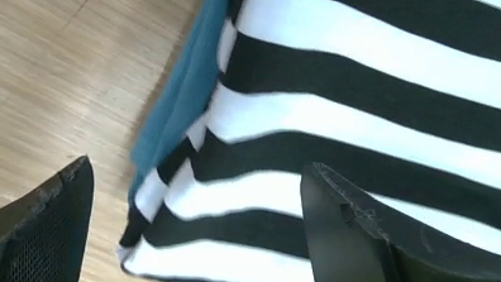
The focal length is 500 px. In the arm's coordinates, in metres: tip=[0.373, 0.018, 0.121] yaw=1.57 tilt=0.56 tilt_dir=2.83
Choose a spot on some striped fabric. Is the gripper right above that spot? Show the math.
Striped fabric: pixel (440, 70)
Going straight down, the gripper lands at: (164, 78)
Offset right in the picture: about 0.108 m
Offset up in the picture: about 0.014 m
Picture right, in the arm's axes = (cos(yaw), sin(yaw)) = (cos(1.57), sin(1.57)) = (0.001, 1.000)
Picture up, in the arm's axes = (-sin(yaw), cos(yaw)) = (-1.000, 0.001)
Move = offset right * picture right + offset up * picture up = 0.108 * (0.001, 1.000) + 0.014 * (-1.000, 0.001) = (-0.014, 0.108) m
New position = tip + move = (0.373, 0.018) + (-0.014, 0.108) = (0.359, 0.126) m
Length of the move = sqrt((-0.014)^2 + 0.108^2) = 0.109 m
Lined up (within 0.02 m)? 0.109 >= 0.02, so no
